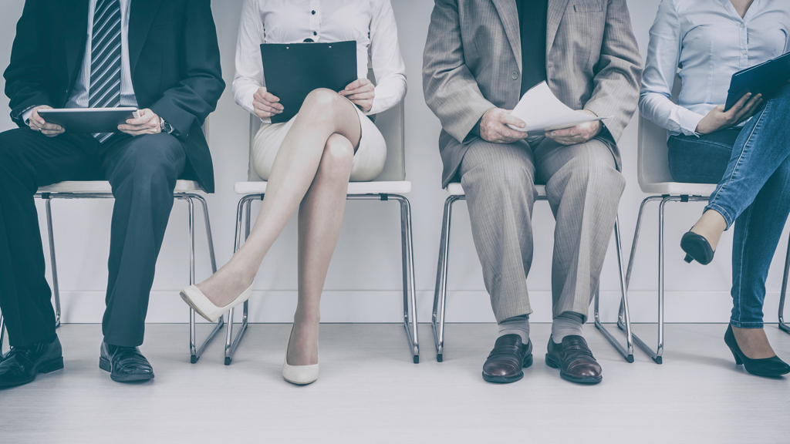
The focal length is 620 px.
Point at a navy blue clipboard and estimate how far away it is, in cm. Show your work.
Location: (305, 71)
Edges: (266, 84), (356, 55)
Size in the image = sqrt((356 - 266)^2 + (84 - 55)^2) = 95 px
Physical size: about 24.7 cm
Distance from the camera = focal length * physical size / size in the image = 620 * 24.7 / 95 = 161.2 cm
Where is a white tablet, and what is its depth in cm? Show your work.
Location: (89, 119)
Edges: (42, 118), (139, 116)
Size in the image = sqrt((139 - 42)^2 + (118 - 116)^2) = 97 px
Physical size: about 24.5 cm
Distance from the camera = focal length * physical size / size in the image = 620 * 24.5 / 97 = 156.6 cm
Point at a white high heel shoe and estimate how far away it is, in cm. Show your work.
Location: (208, 305)
Edges: (181, 297), (249, 297)
Size in the image = 249 - 181 = 68 px
Physical size: about 14.2 cm
Distance from the camera = focal length * physical size / size in the image = 620 * 14.2 / 68 = 129.5 cm
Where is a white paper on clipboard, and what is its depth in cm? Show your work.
Location: (547, 112)
Edges: (515, 107), (607, 118)
Size in the image = sqrt((607 - 515)^2 + (118 - 107)^2) = 93 px
Physical size: about 22.8 cm
Distance from the camera = focal length * physical size / size in the image = 620 * 22.8 / 93 = 152.0 cm
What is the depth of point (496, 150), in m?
1.66
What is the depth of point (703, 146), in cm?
181.7
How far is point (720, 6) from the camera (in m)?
1.94
